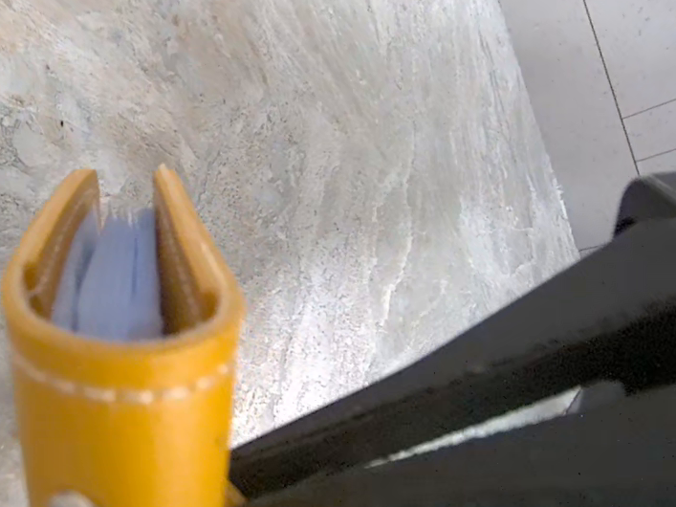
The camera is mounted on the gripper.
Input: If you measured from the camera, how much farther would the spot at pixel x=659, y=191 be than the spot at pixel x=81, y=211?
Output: 1.7 in
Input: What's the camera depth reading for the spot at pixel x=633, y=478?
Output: 3.3 in
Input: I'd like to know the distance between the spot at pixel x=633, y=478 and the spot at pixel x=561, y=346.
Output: 0.9 in
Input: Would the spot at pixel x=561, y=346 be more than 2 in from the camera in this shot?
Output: yep
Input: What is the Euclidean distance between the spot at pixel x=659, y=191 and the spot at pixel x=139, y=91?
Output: 6.4 in
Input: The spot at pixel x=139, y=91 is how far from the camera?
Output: 8.9 in
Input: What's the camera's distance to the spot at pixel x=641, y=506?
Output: 3.3 in
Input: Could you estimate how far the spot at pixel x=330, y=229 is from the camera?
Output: 12.5 in
